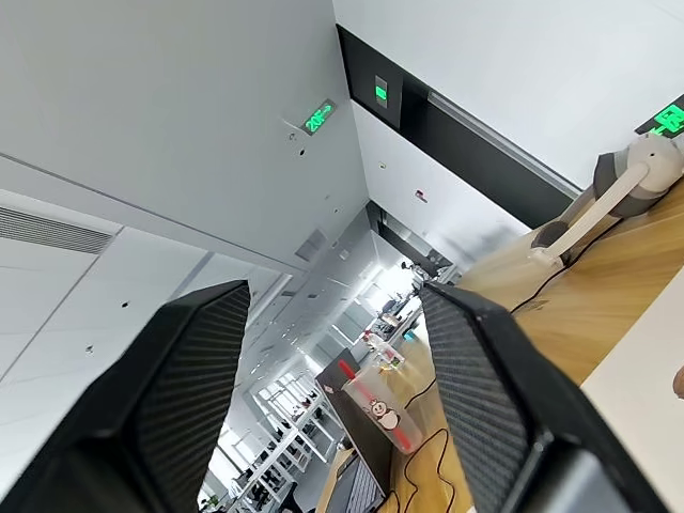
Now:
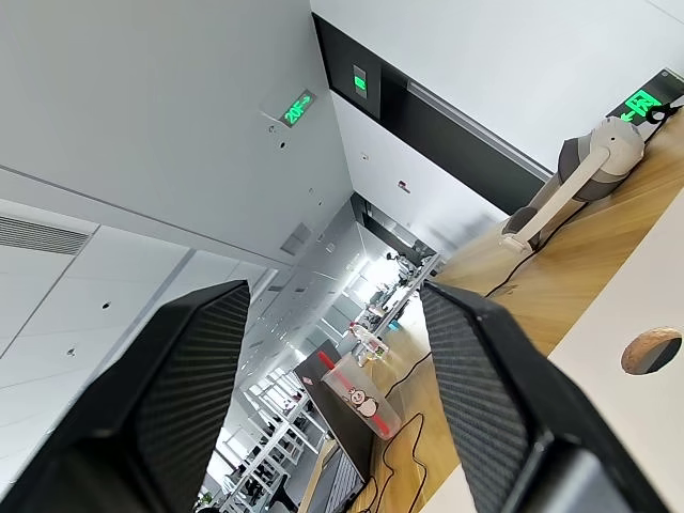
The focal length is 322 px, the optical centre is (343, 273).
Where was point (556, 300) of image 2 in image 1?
[593, 319]
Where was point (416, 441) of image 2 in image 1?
[440, 458]
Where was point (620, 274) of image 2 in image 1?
[665, 294]
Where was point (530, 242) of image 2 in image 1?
[561, 256]
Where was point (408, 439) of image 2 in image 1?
[432, 455]
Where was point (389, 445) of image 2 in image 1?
[410, 459]
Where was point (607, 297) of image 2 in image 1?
[652, 318]
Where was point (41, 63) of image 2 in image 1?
[75, 68]
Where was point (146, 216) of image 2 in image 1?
[168, 219]
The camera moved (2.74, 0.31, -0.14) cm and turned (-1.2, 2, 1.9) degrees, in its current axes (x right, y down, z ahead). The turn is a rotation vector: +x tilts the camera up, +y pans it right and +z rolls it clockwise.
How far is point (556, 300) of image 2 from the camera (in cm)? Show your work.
Same point in image 1: (593, 319)
Lens distortion: small
Corrected for the turn = (593, 319) rotated by (1.2, -2, -1.9) degrees = (576, 303)
Parallax in x = 576 - 556 = 20 px
Pixels from centre = 576 - 343 = 233 px
Depth = (focal length * move right - pixels from centre * move ahead) / parallax = (322 * 2.74 - 233 * (-0.14)) / 20 = (882.28 - (-32.62)) / 20 = 914.9 / 20 = 45.7 cm
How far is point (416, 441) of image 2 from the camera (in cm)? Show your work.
Same point in image 1: (440, 458)
Lens distortion: small
Corrected for the turn = (440, 458) rotated by (1.2, -2, -1.9) degrees = (433, 444)
Parallax in x = 433 - 416 = 17 px
Pixels from centre = 433 - 343 = 90 px
Depth = (focal length * move right - pixels from centre * move ahead) / parallax = (322 * 2.74 - 90 * (-0.14)) / 17 = (882.28 - (-12.6)) / 17 = 894.88 / 17 = 52.6 cm
